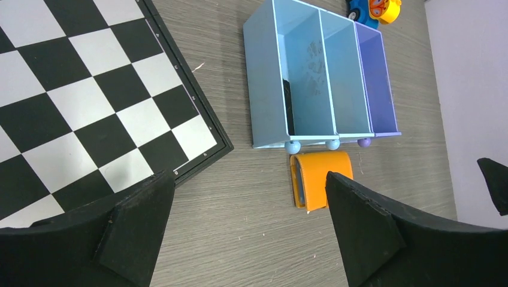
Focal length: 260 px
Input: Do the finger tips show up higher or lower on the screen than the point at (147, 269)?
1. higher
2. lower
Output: 1
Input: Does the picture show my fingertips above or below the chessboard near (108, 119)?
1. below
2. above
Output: 1
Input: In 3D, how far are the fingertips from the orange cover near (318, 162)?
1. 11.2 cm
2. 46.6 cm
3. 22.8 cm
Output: 3
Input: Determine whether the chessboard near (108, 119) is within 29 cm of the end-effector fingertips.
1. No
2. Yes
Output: 2
